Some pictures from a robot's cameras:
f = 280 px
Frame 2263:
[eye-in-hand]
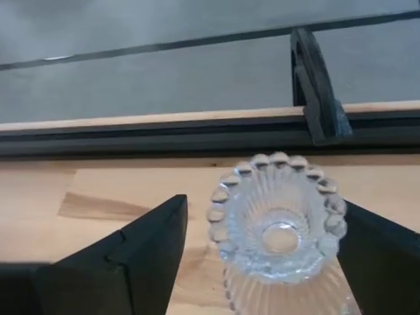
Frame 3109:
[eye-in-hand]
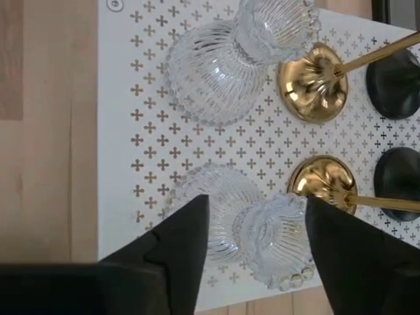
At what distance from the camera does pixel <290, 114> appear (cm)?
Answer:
21.9 cm.
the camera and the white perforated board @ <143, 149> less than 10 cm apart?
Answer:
No.
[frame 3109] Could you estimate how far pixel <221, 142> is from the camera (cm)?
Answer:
Pixel <221, 142> sits about 19.6 cm away.
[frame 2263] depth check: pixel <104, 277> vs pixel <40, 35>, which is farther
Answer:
Pixel <40, 35> is further.
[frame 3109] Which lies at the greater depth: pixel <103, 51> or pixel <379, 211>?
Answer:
The farther one is pixel <379, 211>.
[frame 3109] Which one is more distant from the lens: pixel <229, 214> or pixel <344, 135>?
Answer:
Pixel <344, 135>, by depth.
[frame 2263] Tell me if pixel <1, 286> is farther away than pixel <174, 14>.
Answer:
No.
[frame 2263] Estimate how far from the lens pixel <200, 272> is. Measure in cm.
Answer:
Pixel <200, 272> sits about 16.2 cm away.
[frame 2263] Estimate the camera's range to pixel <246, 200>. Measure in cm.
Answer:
Somewhere near 8.5 cm.
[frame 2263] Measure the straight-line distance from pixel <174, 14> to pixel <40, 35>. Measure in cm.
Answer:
It's about 91.9 cm.
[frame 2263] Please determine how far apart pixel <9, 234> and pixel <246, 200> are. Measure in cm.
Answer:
Roughly 21.0 cm.
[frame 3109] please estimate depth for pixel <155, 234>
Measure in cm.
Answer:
About 7.2 cm.
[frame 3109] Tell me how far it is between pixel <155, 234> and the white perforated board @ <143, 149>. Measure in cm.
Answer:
~11.3 cm
